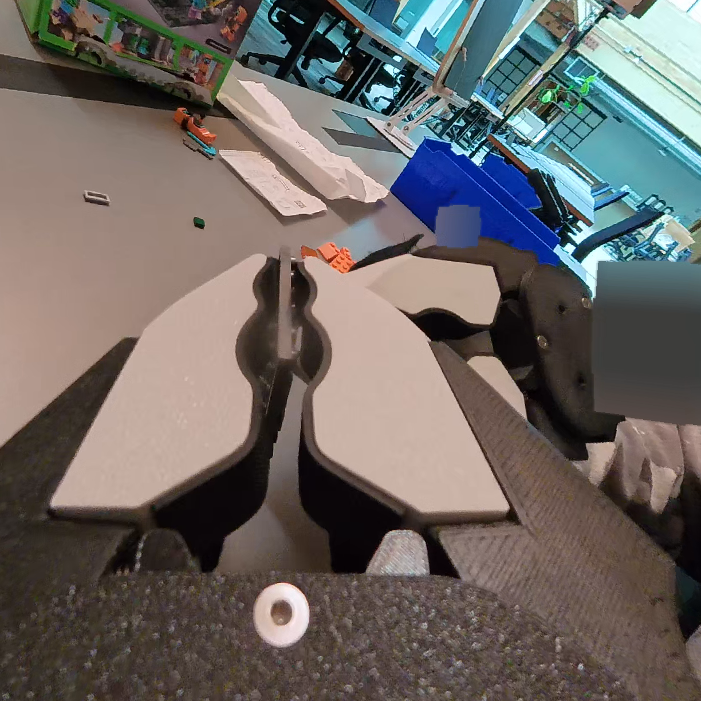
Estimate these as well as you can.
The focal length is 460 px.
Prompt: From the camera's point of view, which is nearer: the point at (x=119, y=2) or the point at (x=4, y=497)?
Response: the point at (x=4, y=497)

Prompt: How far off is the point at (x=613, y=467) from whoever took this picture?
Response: ~37.0 centimetres

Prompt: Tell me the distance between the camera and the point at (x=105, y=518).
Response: ~6.1 centimetres

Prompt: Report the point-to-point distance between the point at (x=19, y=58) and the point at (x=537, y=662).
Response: ~46.8 centimetres

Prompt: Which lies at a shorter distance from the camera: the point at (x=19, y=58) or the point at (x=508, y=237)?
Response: the point at (x=19, y=58)

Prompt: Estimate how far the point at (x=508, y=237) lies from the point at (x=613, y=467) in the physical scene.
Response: ~44.5 centimetres

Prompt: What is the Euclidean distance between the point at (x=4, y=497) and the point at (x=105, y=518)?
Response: ~1.5 centimetres

